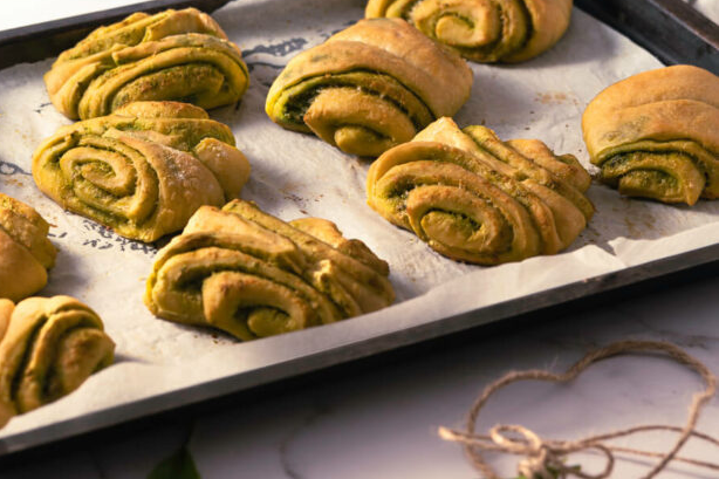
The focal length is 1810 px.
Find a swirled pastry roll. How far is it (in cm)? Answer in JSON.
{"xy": [265, 273], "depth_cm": 81.2}
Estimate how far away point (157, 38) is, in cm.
98.9
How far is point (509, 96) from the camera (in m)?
1.011
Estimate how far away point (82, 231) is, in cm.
90.0
